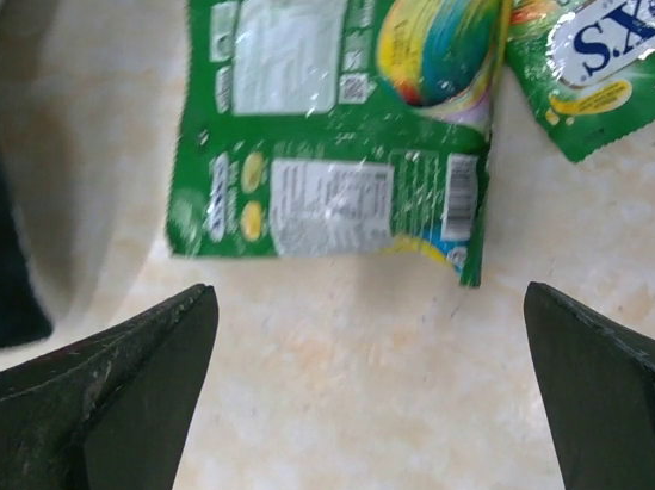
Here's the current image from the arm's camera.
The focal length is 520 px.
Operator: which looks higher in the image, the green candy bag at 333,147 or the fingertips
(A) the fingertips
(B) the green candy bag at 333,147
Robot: B
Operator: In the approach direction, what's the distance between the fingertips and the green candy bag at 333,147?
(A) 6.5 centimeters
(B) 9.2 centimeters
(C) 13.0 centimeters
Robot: B
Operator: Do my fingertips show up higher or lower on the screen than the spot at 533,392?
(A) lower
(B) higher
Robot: B
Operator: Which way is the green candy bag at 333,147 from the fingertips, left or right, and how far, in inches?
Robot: Left 0.7 inches.
